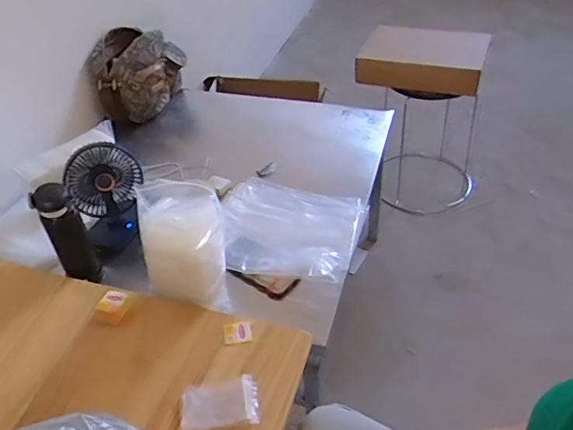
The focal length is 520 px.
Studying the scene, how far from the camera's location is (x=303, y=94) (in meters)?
1.896

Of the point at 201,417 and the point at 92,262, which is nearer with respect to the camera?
the point at 201,417

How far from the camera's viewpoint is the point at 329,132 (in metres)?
1.466

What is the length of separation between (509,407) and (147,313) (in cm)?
105.4

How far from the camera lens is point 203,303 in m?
0.922

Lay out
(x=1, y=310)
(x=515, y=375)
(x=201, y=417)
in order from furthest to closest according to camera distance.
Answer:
(x=515, y=375)
(x=1, y=310)
(x=201, y=417)

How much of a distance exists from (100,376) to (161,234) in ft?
0.775

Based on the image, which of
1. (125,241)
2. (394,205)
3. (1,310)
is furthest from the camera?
(394,205)

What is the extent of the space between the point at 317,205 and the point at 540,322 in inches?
31.41

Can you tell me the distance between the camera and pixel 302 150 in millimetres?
1535

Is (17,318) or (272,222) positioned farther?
(272,222)

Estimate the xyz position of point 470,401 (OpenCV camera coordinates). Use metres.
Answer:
(0.504, 0.513, 1.423)

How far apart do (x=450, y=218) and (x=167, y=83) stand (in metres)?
1.008

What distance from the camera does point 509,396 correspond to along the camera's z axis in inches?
55.28

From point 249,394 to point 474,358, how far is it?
36.60 inches

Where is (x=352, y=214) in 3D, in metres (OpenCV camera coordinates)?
(0.138, -0.001, 1.093)

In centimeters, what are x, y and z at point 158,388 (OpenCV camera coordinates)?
(-19.4, 26.1, 78.0)

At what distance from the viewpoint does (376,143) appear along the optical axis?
1.425 m

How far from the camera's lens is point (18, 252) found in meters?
1.073

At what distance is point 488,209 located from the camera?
1.718m

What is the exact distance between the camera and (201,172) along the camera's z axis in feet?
4.343

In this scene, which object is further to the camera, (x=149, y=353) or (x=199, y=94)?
(x=199, y=94)

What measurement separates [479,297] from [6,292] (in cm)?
124.0
